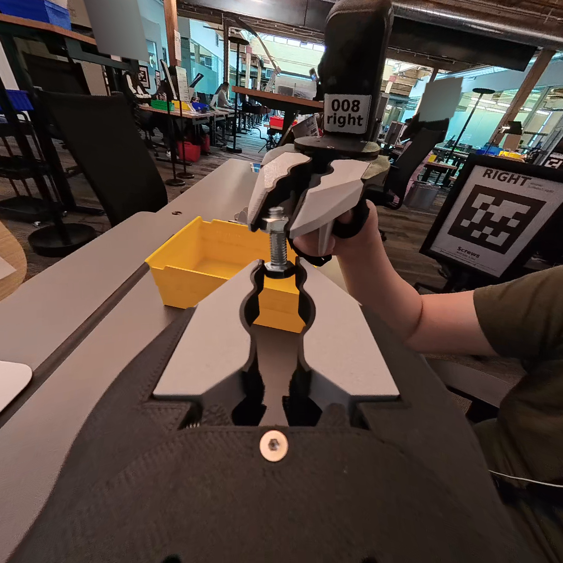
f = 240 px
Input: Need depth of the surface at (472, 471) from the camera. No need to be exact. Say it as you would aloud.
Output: Five centimetres.
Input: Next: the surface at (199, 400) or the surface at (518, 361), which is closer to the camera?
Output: The surface at (199, 400).
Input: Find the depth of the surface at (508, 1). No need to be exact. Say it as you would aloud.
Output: Three hundred ninety-eight centimetres.
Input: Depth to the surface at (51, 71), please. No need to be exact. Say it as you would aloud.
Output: Two hundred twenty-three centimetres.
